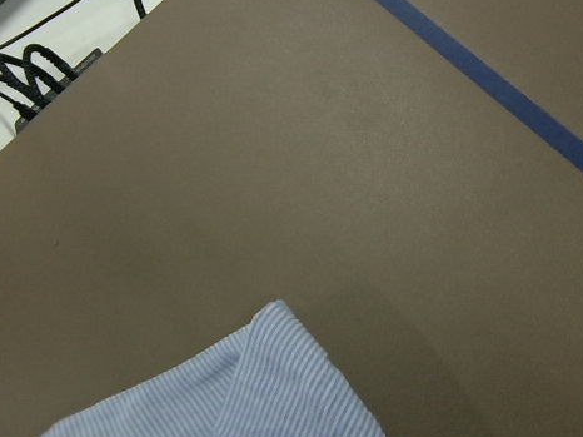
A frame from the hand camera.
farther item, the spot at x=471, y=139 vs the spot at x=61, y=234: the spot at x=61, y=234
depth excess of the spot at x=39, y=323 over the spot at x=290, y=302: 4.3 centimetres
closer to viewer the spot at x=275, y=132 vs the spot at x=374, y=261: the spot at x=374, y=261
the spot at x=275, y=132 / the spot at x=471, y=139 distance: 9.5 centimetres
